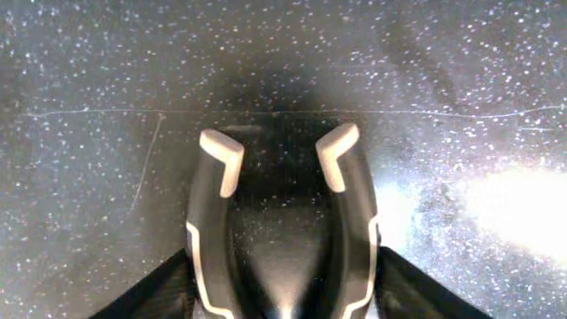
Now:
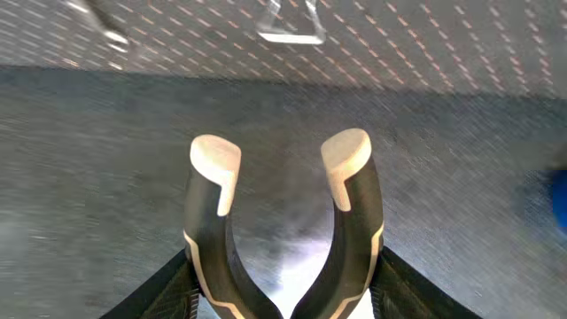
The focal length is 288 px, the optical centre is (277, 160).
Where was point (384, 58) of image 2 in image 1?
out of view
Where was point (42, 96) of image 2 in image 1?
out of view
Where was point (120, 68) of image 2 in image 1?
out of view
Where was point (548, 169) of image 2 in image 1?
out of view
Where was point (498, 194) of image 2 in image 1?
out of view
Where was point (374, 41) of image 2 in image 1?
out of view
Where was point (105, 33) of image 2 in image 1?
out of view
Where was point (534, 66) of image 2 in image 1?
out of view
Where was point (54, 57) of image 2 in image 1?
out of view
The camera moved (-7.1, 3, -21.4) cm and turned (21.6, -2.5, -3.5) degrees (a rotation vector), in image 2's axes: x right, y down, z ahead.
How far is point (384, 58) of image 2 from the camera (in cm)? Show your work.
In image 1: out of view, so can't triangulate
Depth by eye ≈ 27.5 cm
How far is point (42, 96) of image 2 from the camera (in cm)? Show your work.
In image 1: out of view, so can't triangulate
Depth by eye ≈ 31.3 cm
